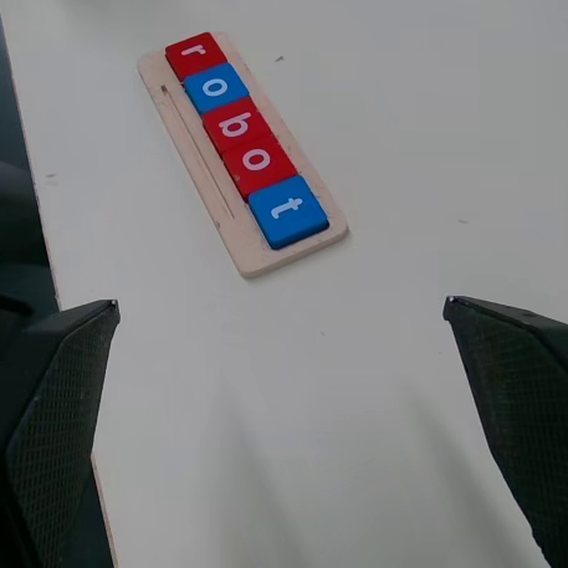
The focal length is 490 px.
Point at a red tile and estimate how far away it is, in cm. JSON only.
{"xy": [196, 52], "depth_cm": 31.4}
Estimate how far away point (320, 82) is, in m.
0.306
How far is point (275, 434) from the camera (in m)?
0.213
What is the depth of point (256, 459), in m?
0.209
